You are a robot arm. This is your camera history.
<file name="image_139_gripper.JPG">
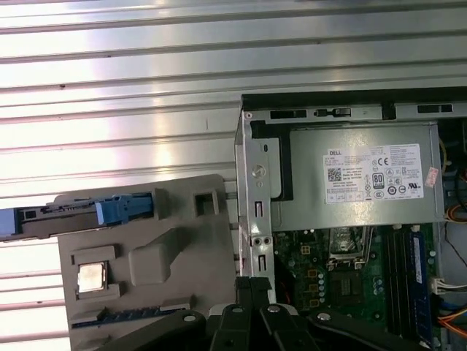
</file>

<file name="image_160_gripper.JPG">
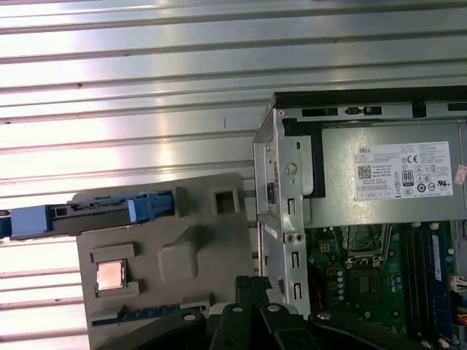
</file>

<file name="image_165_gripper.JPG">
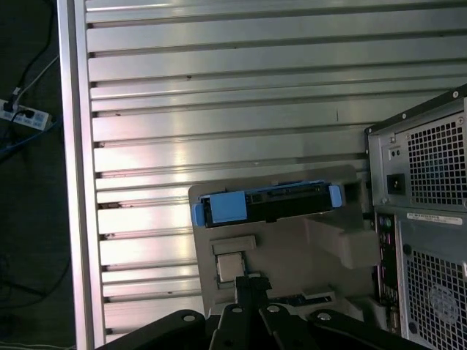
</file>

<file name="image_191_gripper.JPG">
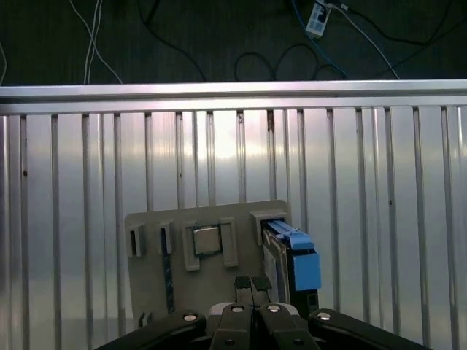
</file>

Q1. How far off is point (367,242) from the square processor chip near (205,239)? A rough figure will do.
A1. 214mm.

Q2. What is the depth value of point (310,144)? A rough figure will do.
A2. 384mm.

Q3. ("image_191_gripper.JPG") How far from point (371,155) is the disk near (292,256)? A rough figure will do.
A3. 237mm.

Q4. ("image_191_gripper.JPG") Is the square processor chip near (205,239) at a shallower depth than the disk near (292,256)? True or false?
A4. False.

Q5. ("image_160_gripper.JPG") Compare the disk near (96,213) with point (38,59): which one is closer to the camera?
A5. The disk near (96,213).

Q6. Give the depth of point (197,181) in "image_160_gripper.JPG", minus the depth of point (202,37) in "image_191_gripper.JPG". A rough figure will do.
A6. -838mm.

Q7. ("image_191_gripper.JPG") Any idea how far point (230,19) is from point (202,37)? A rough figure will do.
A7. 145mm.

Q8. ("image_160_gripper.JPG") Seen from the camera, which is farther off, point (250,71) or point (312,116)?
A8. Point (250,71).

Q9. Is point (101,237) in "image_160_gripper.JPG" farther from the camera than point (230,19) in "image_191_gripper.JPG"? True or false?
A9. False.

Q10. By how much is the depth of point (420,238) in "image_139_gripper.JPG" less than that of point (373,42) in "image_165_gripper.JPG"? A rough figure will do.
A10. 57mm.

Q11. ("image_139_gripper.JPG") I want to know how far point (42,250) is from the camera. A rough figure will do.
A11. 371mm.

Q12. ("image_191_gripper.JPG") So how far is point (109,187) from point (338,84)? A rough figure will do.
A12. 330mm.

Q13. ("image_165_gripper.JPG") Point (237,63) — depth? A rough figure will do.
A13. 387mm.

